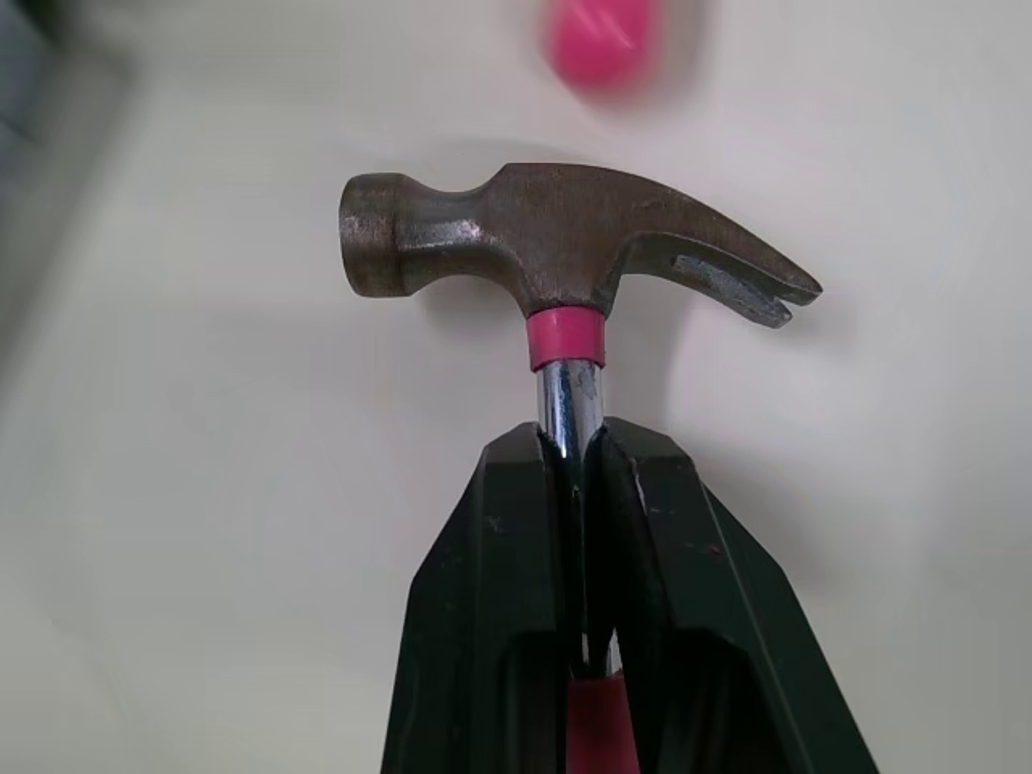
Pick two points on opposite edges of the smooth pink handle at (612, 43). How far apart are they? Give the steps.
True span ≈ 1.9 cm
Edges: (552, 43), (655, 43)
Apparent span = 655 - 552 = 103 px
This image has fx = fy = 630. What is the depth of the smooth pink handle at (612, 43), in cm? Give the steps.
Depth = focal length · true span / apparent span = 630 · 1.9 / 103 = 11.6 cm
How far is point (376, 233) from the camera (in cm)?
9.9
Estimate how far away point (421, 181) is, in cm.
12.5
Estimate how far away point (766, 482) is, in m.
0.109
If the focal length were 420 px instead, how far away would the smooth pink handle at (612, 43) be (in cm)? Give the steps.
Depth = focal length · true span / apparent span = 420 · 1.9 / 103 = 7.7 cm
